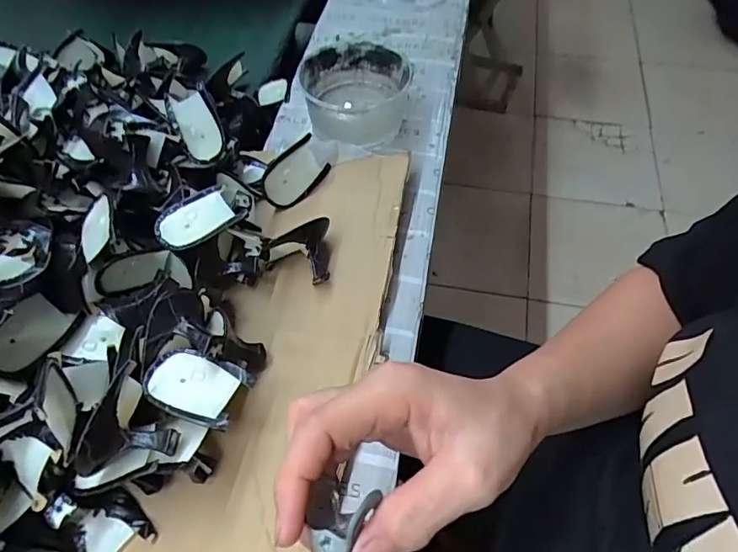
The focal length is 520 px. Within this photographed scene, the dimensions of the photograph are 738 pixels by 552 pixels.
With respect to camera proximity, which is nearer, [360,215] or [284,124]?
[360,215]

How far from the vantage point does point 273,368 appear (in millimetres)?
402

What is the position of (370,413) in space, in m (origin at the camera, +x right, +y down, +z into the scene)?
(0.001, 0.059, 0.222)

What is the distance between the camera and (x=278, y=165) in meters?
0.482

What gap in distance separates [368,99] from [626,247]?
1427mm

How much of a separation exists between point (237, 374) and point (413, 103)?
39.8cm

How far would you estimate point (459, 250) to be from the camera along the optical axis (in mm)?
1745

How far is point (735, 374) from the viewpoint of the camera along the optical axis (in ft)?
0.702

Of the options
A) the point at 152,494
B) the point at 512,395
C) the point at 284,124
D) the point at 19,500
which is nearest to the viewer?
the point at 512,395

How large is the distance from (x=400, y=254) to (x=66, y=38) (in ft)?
1.695

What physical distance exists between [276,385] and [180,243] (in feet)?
0.434

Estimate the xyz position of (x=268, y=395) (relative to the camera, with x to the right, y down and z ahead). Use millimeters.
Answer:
(-75, 89, 388)

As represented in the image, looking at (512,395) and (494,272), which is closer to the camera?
(512,395)

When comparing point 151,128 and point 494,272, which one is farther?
point 494,272

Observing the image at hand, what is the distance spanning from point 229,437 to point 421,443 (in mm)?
194

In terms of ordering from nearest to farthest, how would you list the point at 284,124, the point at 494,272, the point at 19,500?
the point at 19,500 → the point at 284,124 → the point at 494,272

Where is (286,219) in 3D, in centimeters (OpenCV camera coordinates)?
(-8.0, -5.4, 49.6)

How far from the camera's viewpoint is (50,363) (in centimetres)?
33.5

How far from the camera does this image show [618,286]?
1.235 feet

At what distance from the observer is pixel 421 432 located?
229mm

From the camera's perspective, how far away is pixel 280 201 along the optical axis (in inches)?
19.55

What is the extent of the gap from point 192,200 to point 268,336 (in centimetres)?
12.8

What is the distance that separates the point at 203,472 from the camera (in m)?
0.347
